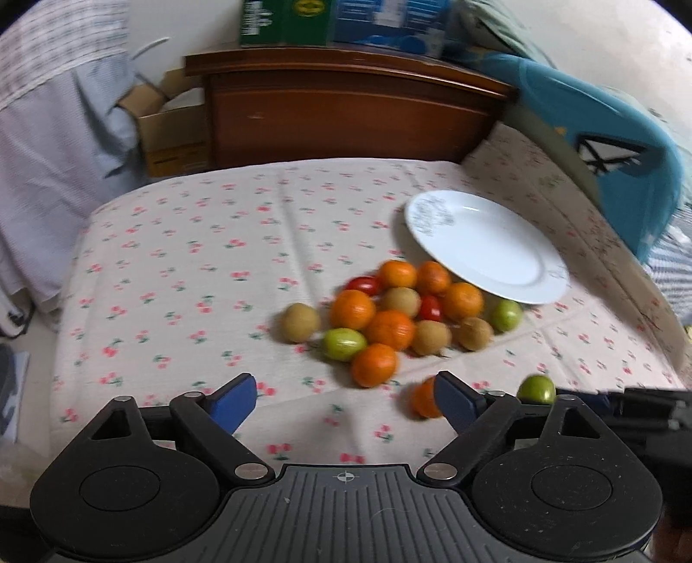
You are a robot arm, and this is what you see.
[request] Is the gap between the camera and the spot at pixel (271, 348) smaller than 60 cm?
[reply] Yes.
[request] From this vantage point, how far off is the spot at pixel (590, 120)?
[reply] The camera is 28.0 cm from the spot at pixel (590, 120).
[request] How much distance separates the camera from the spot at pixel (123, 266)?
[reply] Approximately 25.9 cm.
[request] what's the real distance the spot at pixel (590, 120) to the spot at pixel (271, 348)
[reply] roughly 46.0 cm
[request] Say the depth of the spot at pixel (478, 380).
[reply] About 23.0 cm.
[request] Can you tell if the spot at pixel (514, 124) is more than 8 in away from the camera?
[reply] Yes.
